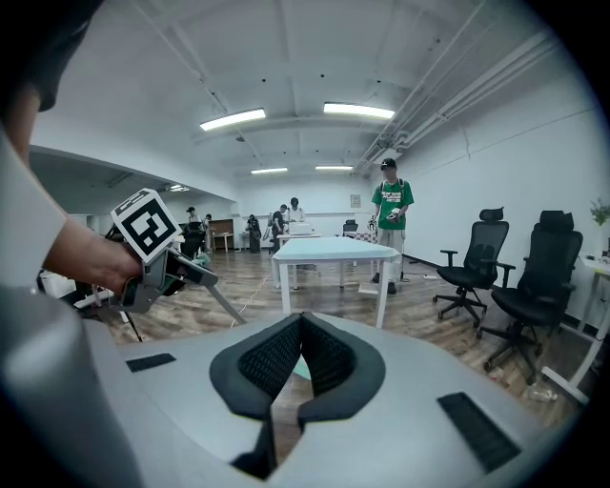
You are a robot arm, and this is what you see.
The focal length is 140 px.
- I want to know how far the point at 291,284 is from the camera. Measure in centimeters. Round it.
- 222 centimeters, roughly.
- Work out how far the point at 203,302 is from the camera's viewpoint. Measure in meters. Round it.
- The camera is 1.55 meters from the point at 203,302.
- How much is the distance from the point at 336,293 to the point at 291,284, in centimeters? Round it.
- Looks like 74 centimeters.
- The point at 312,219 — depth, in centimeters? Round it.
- Its depth is about 553 centimeters.
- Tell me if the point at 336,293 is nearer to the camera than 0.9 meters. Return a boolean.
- False
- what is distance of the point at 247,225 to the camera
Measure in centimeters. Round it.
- I'd estimate 523 centimeters.
